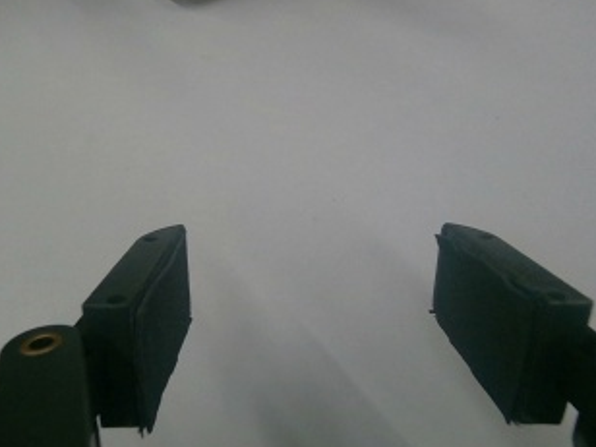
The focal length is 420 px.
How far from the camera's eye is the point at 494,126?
0.695 ft

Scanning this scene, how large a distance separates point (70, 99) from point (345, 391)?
203 millimetres

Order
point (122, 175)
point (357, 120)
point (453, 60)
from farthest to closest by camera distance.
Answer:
point (453, 60), point (357, 120), point (122, 175)

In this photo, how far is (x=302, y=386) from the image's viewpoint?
132 mm

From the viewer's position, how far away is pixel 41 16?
0.275m

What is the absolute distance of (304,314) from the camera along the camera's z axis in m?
0.147

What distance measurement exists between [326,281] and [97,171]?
0.116 m

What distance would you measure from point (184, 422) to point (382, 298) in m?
0.077

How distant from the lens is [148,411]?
7.0 cm

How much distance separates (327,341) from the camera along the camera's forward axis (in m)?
0.142

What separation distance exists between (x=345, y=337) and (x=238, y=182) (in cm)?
8.2

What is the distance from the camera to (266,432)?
12.4 cm

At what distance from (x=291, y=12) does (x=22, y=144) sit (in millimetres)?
186

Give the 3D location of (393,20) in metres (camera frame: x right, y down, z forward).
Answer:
(0.062, -0.133, 0.276)

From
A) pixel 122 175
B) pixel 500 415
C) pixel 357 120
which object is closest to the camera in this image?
pixel 500 415

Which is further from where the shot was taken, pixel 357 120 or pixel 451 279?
pixel 357 120

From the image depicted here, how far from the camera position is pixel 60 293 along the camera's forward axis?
15.0 centimetres

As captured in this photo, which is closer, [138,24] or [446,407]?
[446,407]

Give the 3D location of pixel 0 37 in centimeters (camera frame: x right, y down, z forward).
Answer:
(-19.2, -12.0, 25.9)

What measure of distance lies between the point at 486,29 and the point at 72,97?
0.252m

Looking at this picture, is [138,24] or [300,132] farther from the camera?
[138,24]

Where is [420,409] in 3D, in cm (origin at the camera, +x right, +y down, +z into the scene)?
(3.7, 5.6, 12.9)

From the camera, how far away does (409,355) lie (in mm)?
140
